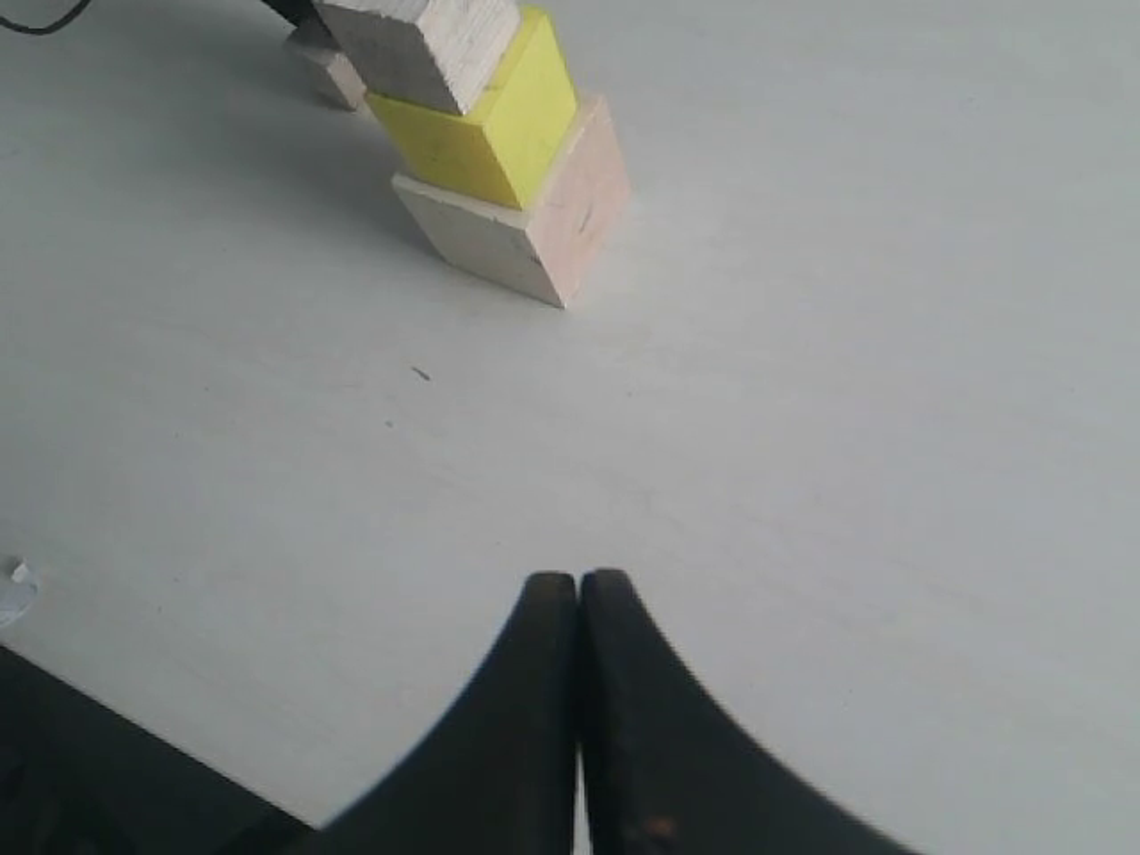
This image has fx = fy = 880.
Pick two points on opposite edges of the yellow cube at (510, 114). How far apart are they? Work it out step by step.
Actual size ≈ 8.3 cm
Edges: (412, 170), (570, 81)
Size in pixels = √((570 - 412)² + (170 - 81)²) = 181 px
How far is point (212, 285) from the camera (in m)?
0.531
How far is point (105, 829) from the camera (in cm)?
46.7
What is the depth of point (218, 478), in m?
0.480
